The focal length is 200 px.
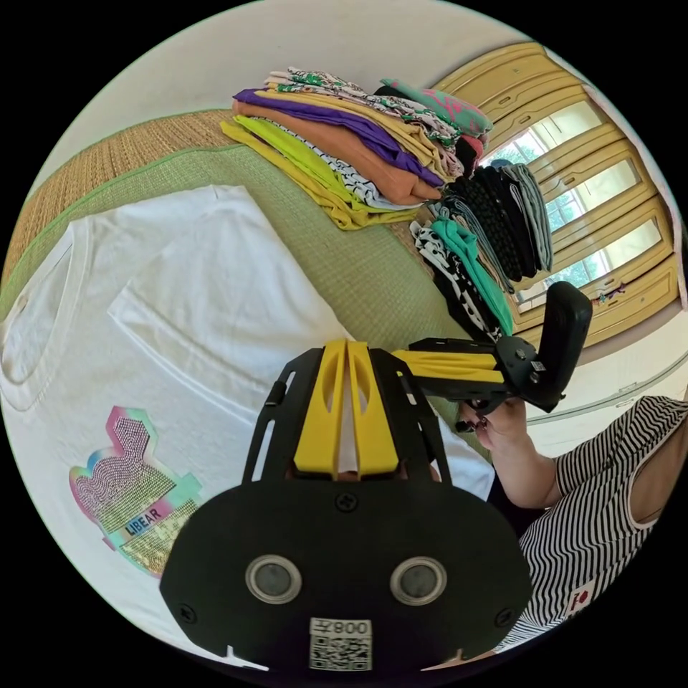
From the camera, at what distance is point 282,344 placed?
0.537 feet

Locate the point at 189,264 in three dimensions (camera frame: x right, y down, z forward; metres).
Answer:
(-0.138, -0.075, 0.136)

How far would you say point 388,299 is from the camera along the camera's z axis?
0.900 feet

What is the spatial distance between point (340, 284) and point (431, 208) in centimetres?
64.8

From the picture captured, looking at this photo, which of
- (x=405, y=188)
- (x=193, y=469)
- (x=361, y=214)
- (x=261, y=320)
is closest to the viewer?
(x=193, y=469)

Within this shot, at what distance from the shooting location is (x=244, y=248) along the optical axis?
6.52 inches

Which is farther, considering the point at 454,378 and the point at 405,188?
the point at 405,188

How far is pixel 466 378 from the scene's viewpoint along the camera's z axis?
140 mm

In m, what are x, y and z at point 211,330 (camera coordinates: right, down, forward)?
(-0.105, -0.015, 0.136)

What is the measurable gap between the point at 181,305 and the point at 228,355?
59mm

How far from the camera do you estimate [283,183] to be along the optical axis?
0.234 meters

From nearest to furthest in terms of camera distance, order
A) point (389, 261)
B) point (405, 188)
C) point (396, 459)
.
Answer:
point (396, 459), point (405, 188), point (389, 261)

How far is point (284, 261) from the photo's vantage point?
0.183m

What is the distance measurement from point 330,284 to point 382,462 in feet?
0.664

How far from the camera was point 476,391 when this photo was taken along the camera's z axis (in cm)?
13.8

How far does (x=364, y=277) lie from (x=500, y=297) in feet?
1.700

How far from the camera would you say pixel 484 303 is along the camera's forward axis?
388 mm

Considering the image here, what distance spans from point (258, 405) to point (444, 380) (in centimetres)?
14.4

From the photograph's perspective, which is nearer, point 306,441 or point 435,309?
point 306,441

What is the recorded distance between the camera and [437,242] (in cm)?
37.2

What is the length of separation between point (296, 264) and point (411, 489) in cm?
20.1

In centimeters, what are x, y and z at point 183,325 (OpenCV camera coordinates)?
(-12.6, -1.9, 12.5)

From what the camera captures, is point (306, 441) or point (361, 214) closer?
point (306, 441)
